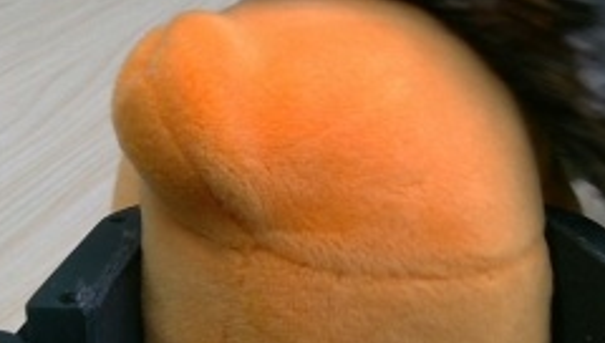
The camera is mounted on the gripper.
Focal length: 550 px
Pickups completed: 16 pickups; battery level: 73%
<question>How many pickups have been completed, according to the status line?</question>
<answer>16 pickups</answer>
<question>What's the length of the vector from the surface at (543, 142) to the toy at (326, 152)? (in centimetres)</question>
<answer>Roughly 4.2 cm in a straight line.</answer>
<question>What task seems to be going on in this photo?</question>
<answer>Grasping a plush item</answer>
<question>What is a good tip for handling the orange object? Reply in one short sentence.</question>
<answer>Use a light squeeze so its fuzzy surface isn't crushed or snagged.</answer>
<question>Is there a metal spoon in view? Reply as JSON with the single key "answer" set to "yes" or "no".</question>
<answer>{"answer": "no"}</answer>
